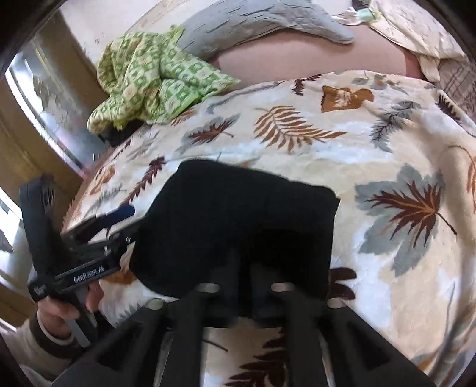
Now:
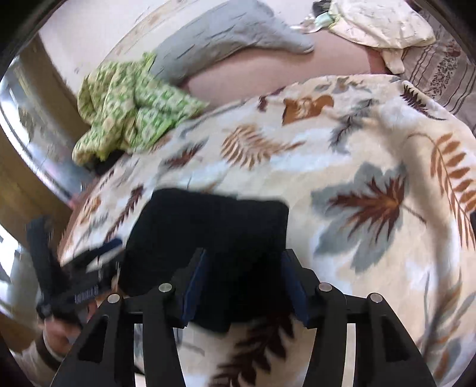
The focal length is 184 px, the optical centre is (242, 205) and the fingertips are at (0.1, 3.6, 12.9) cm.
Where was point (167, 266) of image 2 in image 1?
[194, 247]
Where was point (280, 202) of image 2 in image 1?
[330, 190]
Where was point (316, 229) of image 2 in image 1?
[361, 225]
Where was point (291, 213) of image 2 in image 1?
[340, 203]
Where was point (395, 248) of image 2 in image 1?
[430, 255]
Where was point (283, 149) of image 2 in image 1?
[324, 136]
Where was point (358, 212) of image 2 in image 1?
[400, 214]
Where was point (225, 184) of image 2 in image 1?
[260, 164]
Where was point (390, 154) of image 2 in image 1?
[428, 160]
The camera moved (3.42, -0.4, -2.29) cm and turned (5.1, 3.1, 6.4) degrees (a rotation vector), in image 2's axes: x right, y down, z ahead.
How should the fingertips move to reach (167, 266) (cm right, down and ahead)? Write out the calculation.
Match in image 1: (194, 247)
Lens distortion: too large to triangulate
Depth by eye ≈ 18.3 cm
Right of the camera ≈ -8.4 cm
Down from the camera ≈ 6.8 cm
From the fingertips = (right, down, depth) - fingertips = (-8.4, 6.8, 18.3) - (0.1, 3.6, 12.9) = (-8.5, 3.2, 5.4) cm
If I closed now, would that point be between the fingertips? no
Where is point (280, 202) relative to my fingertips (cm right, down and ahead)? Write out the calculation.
Match in image 1: (330, 190)
Lens distortion: too large to triangulate
Depth by eye ≈ 19.6 cm
Right of the camera = (x - centre x) * depth / focal length = (280 - 242) * 19.6 / 184 = 4.0 cm
Down from the camera = (y - centre y) * depth / focal length = (202 - 205) * 19.6 / 184 = -0.3 cm
From the fingertips = (right, down, depth) - fingertips = (4.0, -0.3, 19.6) - (0.1, 3.6, 12.9) = (3.9, -3.9, 6.7) cm
If I closed now, would that point be between the fingertips? no
